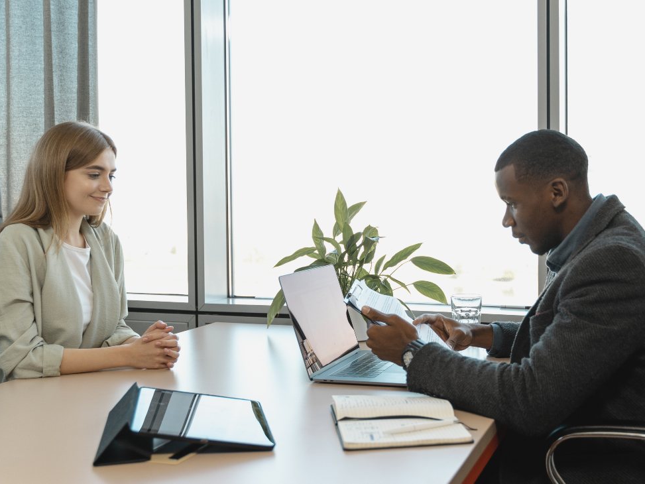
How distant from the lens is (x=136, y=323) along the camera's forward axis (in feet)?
9.26

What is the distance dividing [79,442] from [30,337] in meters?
0.56

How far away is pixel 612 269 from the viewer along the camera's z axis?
3.67ft

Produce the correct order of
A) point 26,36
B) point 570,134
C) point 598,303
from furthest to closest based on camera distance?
point 26,36 → point 570,134 → point 598,303

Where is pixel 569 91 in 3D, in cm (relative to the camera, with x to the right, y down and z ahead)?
(91, -55, 237)

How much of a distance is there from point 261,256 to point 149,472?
1.95m

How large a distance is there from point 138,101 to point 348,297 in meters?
1.84

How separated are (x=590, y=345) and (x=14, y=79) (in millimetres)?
2668

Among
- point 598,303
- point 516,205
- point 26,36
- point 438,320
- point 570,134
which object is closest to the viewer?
point 598,303

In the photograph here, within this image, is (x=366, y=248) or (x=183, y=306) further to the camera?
(x=183, y=306)

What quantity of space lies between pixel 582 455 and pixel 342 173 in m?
1.67

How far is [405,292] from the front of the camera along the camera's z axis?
8.69 ft

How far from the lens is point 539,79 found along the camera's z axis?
2299 mm

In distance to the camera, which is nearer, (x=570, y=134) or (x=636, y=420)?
(x=636, y=420)

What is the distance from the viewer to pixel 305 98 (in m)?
2.74

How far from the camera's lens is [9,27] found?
285cm

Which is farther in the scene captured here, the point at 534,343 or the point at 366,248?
the point at 366,248

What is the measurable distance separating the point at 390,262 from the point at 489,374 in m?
0.93

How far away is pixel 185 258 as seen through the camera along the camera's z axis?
2886mm

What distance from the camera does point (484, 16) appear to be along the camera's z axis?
2466mm

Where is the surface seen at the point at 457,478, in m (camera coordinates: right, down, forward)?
(0.19, 0.34, 0.93)

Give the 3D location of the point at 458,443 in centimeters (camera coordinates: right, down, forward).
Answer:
(22, 33, 105)

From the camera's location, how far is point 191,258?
274cm
